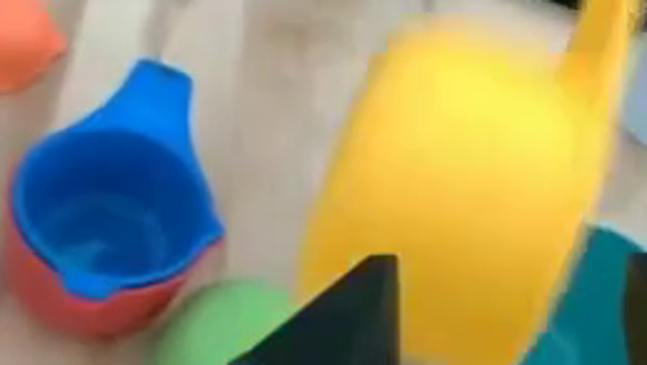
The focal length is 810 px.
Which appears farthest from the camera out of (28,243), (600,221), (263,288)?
(600,221)

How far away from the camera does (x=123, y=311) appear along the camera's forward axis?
0.343m

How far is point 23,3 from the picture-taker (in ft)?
1.410

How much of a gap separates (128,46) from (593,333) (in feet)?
1.033

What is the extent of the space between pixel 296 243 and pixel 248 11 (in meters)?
0.177

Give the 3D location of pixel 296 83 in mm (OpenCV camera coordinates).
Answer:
(-16, -63, 514)

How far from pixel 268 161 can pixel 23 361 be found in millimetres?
170

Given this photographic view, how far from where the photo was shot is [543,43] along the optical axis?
658 mm

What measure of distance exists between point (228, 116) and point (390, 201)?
335mm

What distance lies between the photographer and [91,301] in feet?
1.062

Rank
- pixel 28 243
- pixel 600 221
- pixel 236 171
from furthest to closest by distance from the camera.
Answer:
pixel 600 221, pixel 236 171, pixel 28 243

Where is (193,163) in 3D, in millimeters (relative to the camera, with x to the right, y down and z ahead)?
(-57, -9, 372)

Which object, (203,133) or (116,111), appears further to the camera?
(203,133)

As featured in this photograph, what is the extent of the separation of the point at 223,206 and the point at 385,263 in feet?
1.117

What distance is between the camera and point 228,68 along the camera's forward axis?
49.8 cm

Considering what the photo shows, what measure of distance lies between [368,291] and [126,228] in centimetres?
31.7

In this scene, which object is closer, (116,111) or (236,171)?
(116,111)

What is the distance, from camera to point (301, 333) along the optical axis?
3.18 inches

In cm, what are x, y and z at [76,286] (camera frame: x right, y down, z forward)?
(-9.1, 3.8, 31.8)

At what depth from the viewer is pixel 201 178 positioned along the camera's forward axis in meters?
0.369

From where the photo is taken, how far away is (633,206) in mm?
574

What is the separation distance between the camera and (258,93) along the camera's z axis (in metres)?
0.496
